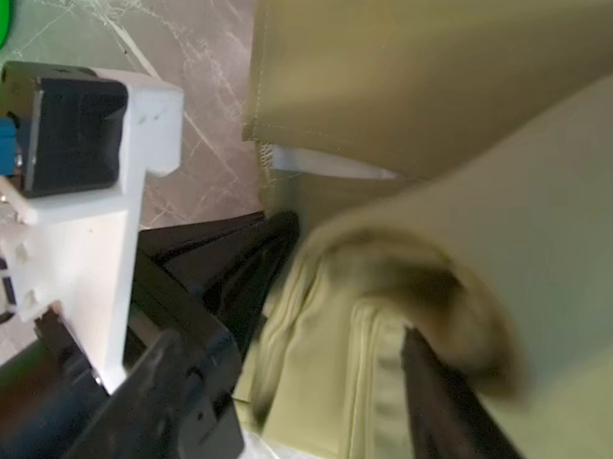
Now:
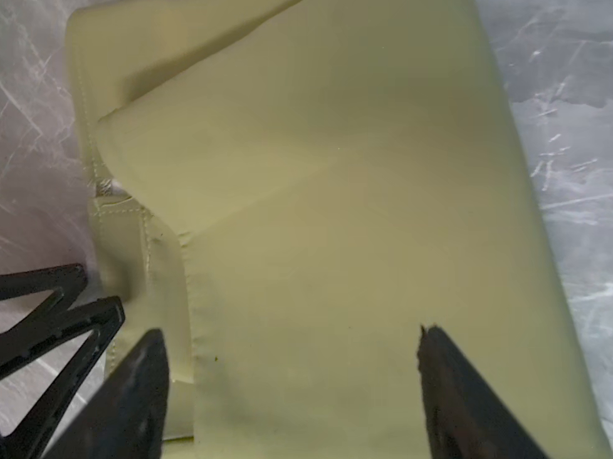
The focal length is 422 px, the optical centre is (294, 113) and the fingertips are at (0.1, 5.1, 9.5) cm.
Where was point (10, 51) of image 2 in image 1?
[202, 88]
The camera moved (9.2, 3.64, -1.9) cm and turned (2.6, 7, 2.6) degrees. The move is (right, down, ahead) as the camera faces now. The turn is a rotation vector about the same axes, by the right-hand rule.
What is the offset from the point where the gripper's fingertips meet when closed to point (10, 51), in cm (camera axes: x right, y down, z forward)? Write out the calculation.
Match in image 1: (202, 88)
Lens distortion: small
With the camera's turn undone = (202, 88) rotated by (-2.6, -7, -2.6) degrees = (146, 112)
Shift in x = 146 - 10 = 136 px
Pixels from centre = 146 - 294 = -148 px
Depth = (focal length × move right - pixels from centre × move ahead) / shift = (422 × 9.2 - (-148) × (-1.9)) / 136 = (3882.4 - 281.2) / 136 = 3601.2 / 136 = 26.5 cm
Right of the camera ≈ -17.9 cm
Down from the camera ≈ -3.6 cm
From the fingertips = (right, down, depth) - fingertips = (-17.9, -3.6, 26.5) - (0.1, 5.1, 9.5) = (-18.0, -8.7, 17.0) cm
Between the fingers? no
